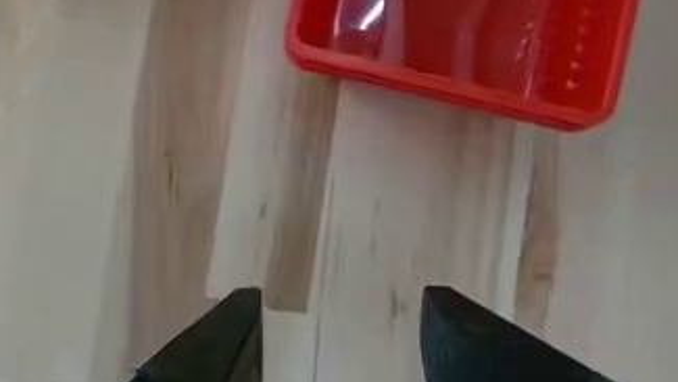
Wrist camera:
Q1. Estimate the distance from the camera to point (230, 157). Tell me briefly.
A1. About 0.297 m from the camera.

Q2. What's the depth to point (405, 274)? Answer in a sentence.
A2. It's about 0.299 m away.

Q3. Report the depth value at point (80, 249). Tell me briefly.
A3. About 0.288 m.

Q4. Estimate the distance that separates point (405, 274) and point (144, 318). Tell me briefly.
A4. Best guess: 0.115 m.

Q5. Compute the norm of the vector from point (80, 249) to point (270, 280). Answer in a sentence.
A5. I get 0.084 m.

